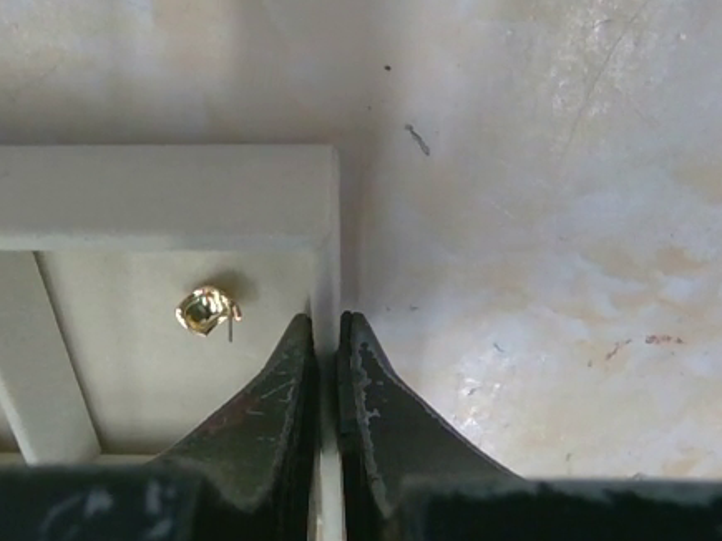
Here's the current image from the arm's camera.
depth of point 591,276: 5.8 inches
point 518,525 vs point 663,188 farther: Point 663,188
point 135,80 ↔ point 528,521 distance: 4.4 inches
point 135,80 depth estimate: 4.9 inches
closer: point 77,407 or point 528,521: Point 528,521
point 485,163 distance from lens: 5.2 inches
Euclidean distance point 518,525 to point 77,407: 6.2 inches
